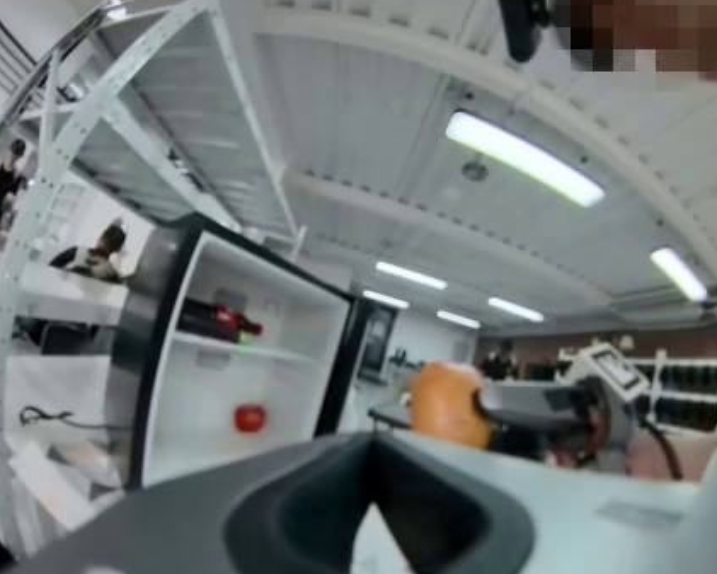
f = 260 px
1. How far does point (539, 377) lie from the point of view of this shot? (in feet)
13.8
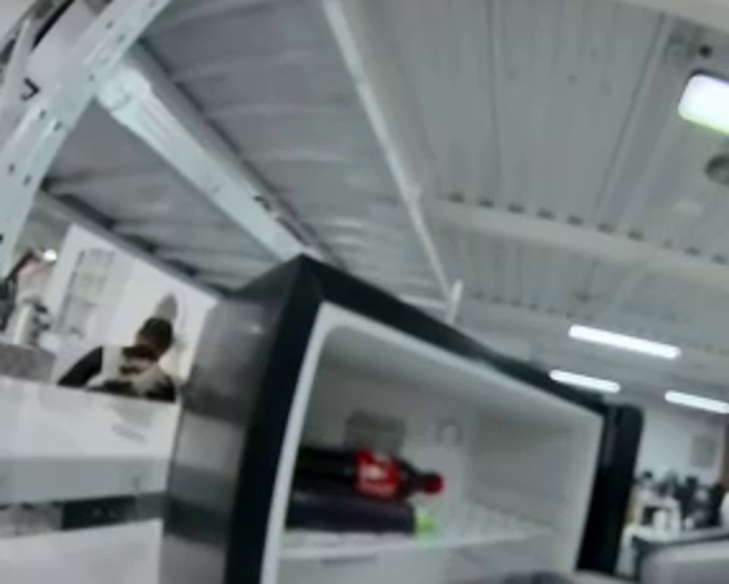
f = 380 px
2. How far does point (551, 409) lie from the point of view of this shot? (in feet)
1.2
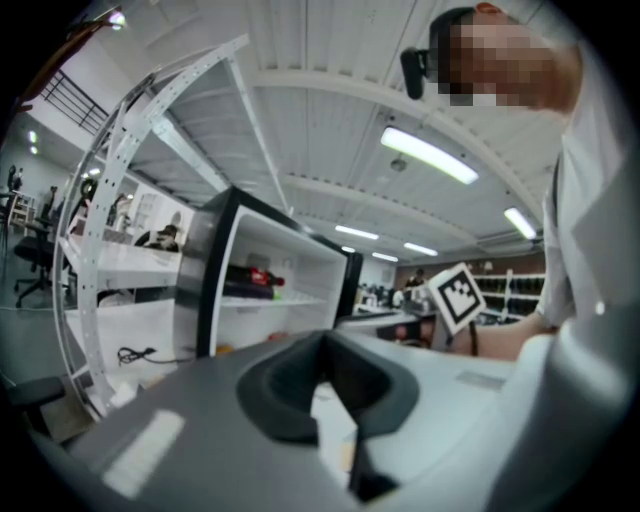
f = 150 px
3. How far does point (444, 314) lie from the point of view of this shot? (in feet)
0.4
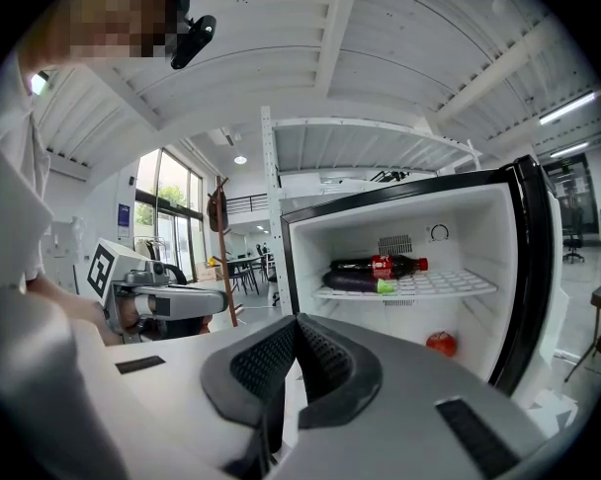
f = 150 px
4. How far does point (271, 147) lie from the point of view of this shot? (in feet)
2.2
